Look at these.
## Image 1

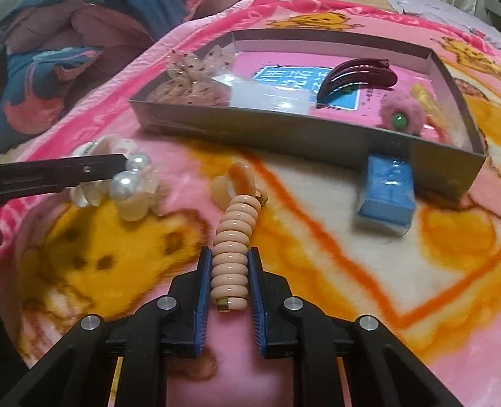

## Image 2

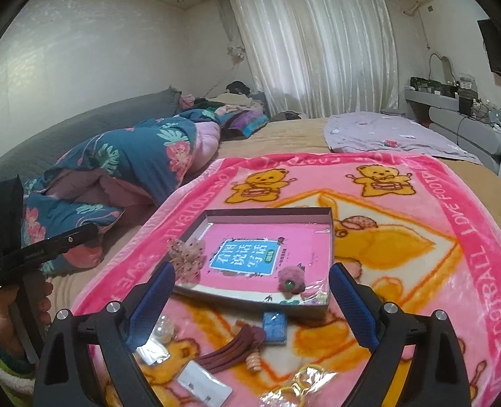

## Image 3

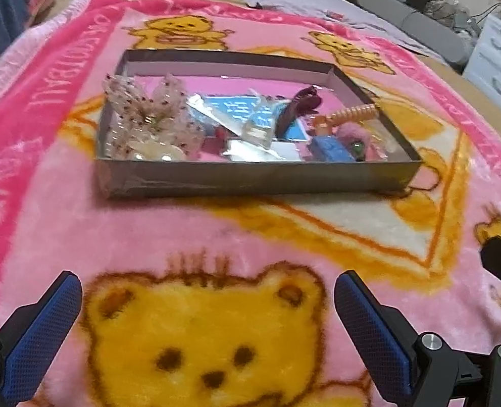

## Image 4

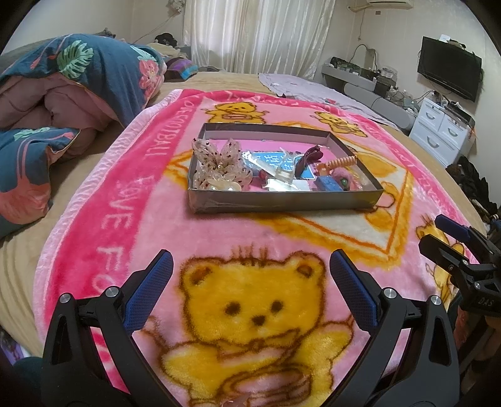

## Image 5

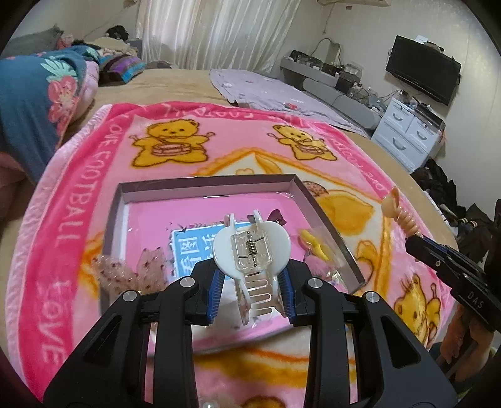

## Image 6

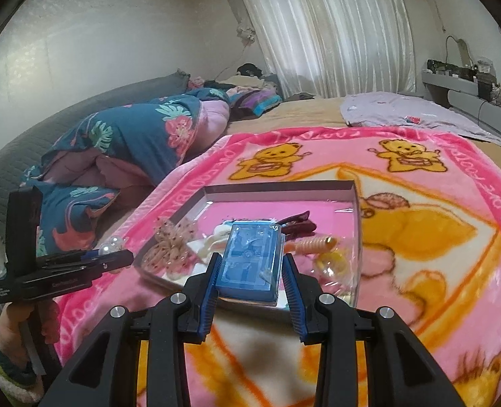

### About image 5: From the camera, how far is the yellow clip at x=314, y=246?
249mm.

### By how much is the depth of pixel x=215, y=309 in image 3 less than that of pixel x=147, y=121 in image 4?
252mm.

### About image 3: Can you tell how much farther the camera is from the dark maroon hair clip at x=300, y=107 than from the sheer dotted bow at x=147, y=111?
94mm.

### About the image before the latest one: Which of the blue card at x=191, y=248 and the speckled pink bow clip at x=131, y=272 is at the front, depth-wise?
The speckled pink bow clip.

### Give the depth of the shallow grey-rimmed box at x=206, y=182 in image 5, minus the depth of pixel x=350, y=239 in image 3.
54mm.

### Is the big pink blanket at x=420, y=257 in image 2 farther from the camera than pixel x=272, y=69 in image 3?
No.

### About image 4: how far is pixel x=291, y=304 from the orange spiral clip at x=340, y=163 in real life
253mm.

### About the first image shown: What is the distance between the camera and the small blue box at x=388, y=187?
120mm.

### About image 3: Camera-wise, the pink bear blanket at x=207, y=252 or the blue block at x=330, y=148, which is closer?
The pink bear blanket.

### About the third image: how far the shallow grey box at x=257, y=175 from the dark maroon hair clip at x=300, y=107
154mm.

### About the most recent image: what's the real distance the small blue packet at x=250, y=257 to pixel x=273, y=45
2870mm.

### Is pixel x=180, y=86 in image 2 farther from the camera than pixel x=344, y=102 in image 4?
Yes.

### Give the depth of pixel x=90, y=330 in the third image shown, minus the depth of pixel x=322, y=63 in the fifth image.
-1942mm.

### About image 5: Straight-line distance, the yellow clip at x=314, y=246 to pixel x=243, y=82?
1181mm.

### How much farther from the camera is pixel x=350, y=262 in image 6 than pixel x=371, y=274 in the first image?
88mm.

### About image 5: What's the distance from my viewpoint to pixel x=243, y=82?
1084mm.

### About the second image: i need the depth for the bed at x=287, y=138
1123mm.

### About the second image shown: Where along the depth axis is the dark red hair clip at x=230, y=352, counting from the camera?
203mm.

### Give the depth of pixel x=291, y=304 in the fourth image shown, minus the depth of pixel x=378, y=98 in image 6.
-913mm.

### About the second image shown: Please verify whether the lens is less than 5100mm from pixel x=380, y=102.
Yes.

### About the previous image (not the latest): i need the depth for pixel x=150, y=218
252mm.

